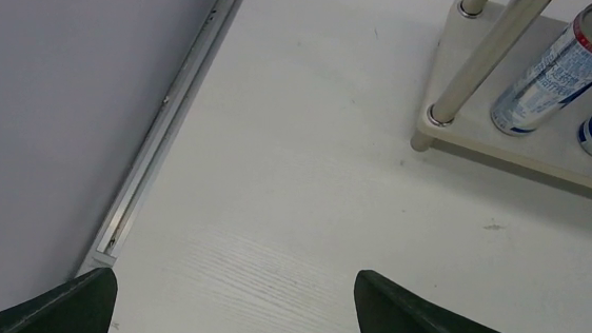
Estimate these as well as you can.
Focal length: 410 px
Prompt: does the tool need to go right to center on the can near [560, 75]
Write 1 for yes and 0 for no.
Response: 1

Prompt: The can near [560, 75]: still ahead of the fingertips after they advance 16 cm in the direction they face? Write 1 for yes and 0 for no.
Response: 1

